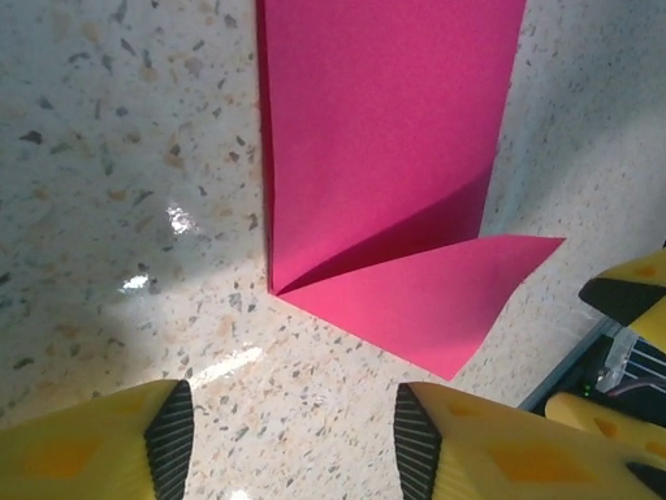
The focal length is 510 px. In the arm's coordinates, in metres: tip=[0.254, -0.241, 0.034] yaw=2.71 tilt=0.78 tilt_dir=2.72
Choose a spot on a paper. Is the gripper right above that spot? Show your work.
Paper: at (392, 8)
Going straight down, the gripper lands at: (211, 340)
Error right in the image ≈ 0.053 m
Error up in the image ≈ 0.064 m
Image right, in the arm's axes = (cos(yaw), sin(yaw)) = (cos(2.71), sin(2.71)) = (-0.908, 0.418)
Image up, in the arm's axes = (-sin(yaw), cos(yaw)) = (-0.418, -0.908)
Move = error right × image right + error up × image up = 0.053 × (-0.908, 0.418) + 0.064 × (-0.418, -0.908) = (-0.075, -0.036) m
Target = tip + move = (0.254, -0.241) + (-0.075, -0.036) = (0.179, -0.277) m
Length of the move = √((-0.075)² + (-0.036)²) = 0.083 m
Lined up (within 0.02 m)? 0.083 ≥ 0.02, so no
